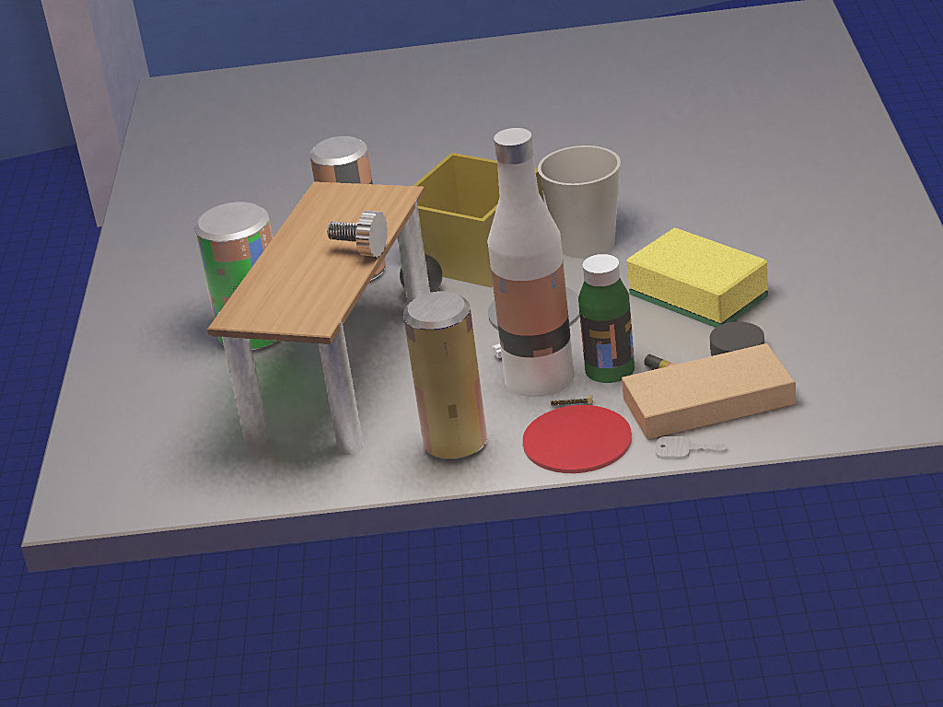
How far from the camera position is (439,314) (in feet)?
4.993

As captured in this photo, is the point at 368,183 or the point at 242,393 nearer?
the point at 242,393

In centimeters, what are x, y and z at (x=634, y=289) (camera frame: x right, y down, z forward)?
(14.7, -5.8, 176.0)

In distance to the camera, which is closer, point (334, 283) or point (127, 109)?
point (334, 283)

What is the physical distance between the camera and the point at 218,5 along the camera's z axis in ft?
13.848

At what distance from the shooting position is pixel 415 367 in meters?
1.545

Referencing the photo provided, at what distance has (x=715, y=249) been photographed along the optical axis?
5.723 feet

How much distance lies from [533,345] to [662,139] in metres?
0.472

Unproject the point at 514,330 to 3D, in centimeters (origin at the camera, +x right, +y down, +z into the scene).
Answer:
(3.5, -1.9, 161.8)

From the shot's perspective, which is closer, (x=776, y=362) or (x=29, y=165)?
(x=776, y=362)

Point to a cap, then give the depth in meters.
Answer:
(735, 337), 1.664 meters

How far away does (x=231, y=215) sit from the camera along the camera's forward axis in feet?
5.647

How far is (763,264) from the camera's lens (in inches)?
67.64

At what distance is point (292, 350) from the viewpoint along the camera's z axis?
1754 millimetres

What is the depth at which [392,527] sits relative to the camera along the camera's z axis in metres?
1.560

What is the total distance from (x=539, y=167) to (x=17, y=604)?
1.485 meters

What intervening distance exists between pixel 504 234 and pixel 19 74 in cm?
283.1

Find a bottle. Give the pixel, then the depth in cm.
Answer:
[528,276], 158.5 cm

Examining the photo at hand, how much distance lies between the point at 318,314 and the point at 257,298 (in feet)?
0.203
